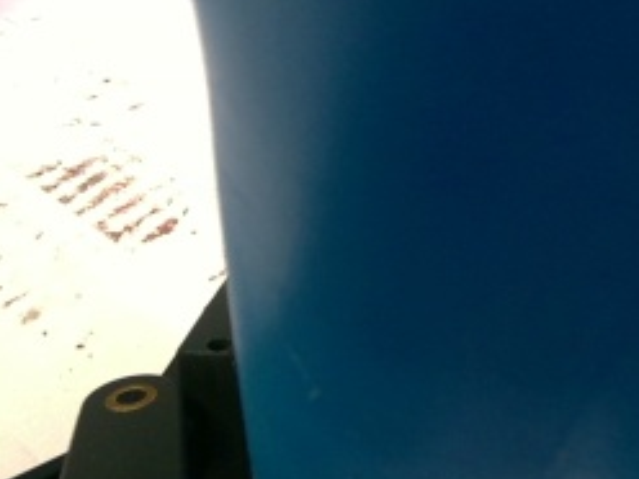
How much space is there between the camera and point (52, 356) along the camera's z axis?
181mm

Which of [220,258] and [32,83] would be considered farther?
[32,83]

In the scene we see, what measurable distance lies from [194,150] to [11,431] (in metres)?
0.141

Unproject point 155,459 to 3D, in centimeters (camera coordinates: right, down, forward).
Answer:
(-1.9, 2.5, 6.5)

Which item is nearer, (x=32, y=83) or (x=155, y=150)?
(x=155, y=150)

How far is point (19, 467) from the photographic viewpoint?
0.508 ft

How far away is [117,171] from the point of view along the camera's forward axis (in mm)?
251

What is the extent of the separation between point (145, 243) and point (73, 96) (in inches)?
4.76

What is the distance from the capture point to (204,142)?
0.878 feet

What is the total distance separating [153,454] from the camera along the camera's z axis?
0.066 meters

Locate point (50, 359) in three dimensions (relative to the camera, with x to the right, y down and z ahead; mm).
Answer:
(-83, 37, 180)

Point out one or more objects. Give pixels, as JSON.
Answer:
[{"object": "blue bottle", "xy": [547, 238]}]

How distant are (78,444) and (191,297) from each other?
131 millimetres

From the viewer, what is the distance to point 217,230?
0.739 feet

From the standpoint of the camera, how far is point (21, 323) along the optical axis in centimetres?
19.0

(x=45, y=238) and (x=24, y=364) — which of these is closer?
(x=24, y=364)

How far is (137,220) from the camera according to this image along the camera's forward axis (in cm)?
22.8

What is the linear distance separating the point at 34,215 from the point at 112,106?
0.082 metres
